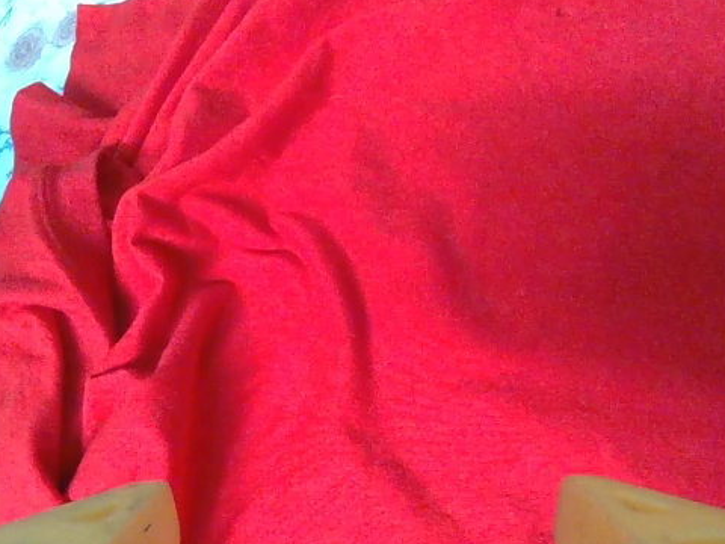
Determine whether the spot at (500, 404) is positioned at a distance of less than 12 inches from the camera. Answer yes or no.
Yes.
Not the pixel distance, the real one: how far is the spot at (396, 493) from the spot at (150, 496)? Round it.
5 inches.
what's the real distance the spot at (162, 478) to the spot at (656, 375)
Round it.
6 inches.
